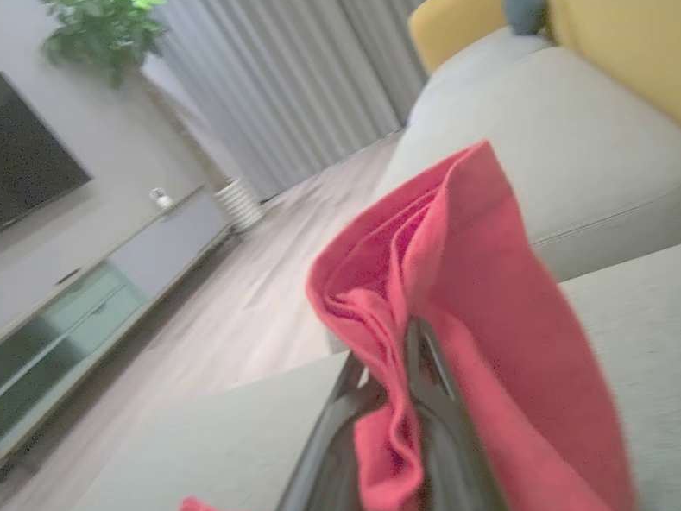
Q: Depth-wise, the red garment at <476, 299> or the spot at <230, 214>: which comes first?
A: red garment at <476, 299>
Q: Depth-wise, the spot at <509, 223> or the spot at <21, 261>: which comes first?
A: spot at <509, 223>
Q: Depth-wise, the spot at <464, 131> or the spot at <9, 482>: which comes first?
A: spot at <464, 131>
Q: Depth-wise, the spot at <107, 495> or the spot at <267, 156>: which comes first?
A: spot at <107, 495>
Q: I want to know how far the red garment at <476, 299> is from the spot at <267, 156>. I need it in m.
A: 4.17
